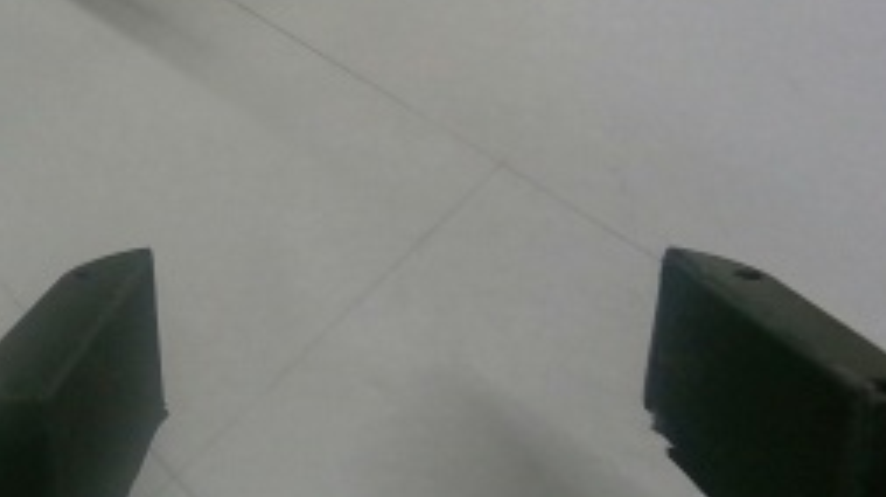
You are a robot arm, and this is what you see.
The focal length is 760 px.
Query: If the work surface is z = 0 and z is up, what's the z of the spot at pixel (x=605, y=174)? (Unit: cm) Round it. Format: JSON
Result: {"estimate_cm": 0}
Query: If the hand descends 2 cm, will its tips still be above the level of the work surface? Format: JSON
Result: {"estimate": true}
